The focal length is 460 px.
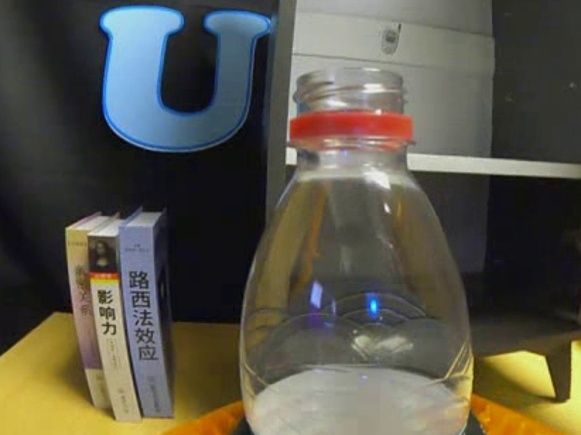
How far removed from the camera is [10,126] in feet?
2.341

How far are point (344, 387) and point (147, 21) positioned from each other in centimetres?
83.3

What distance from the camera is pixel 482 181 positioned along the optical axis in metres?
0.648

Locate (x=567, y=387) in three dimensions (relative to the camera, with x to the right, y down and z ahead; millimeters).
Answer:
(341, 257, 461)

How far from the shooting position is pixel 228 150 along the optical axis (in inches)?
31.16

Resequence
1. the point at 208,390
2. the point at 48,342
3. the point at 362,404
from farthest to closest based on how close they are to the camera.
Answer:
the point at 48,342 → the point at 208,390 → the point at 362,404

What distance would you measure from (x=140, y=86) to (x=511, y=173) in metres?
0.642

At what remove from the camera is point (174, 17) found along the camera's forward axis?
74.3 cm

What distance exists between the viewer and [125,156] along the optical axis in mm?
765

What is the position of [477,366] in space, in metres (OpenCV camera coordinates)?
(0.270, 0.259, 0.602)

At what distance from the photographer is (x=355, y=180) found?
0.101 meters

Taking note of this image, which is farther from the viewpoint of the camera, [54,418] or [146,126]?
[146,126]

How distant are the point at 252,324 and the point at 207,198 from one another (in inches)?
27.87

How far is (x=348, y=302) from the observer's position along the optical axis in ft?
0.306

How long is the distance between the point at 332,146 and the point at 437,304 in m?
0.048

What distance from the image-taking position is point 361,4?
2.002 feet

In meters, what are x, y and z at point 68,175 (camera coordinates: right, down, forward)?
(-0.406, -0.078, 0.751)

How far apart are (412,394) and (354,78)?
0.084 m

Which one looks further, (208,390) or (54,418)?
(208,390)

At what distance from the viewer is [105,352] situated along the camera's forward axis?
43.7 cm

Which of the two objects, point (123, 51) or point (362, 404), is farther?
point (123, 51)

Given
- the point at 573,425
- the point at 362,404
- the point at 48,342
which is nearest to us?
the point at 362,404
